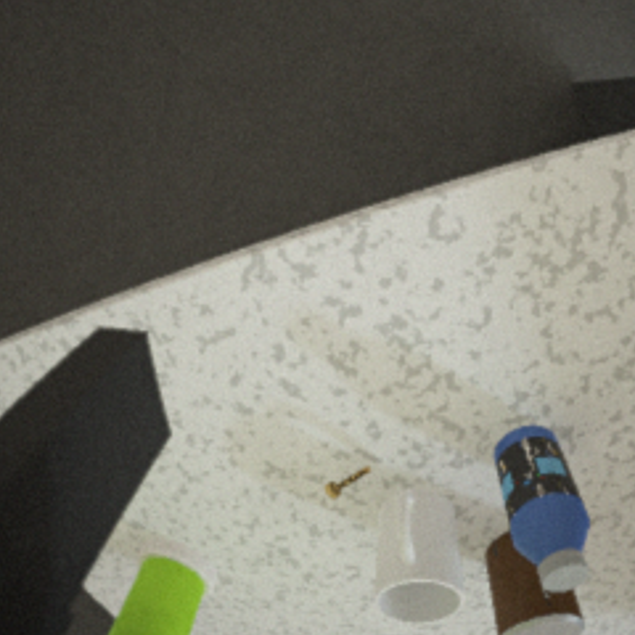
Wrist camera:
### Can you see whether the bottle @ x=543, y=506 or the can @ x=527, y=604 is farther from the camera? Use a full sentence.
When the bottle @ x=543, y=506 and the can @ x=527, y=604 are compared by camera distance, the farther is the can.

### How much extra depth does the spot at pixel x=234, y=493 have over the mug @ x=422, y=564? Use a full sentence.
Along the optical axis, the spot at pixel x=234, y=493 lies beyond the mug @ x=422, y=564 by 110 millimetres.

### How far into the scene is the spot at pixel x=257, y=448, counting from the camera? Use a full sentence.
The scene depth at the spot at pixel x=257, y=448 is 404 millimetres.

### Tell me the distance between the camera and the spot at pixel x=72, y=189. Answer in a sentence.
The distance between the camera and the spot at pixel x=72, y=189 comes out to 1199 millimetres.

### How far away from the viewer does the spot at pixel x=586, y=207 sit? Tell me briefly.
The spot at pixel x=586, y=207 sits 279 millimetres from the camera.

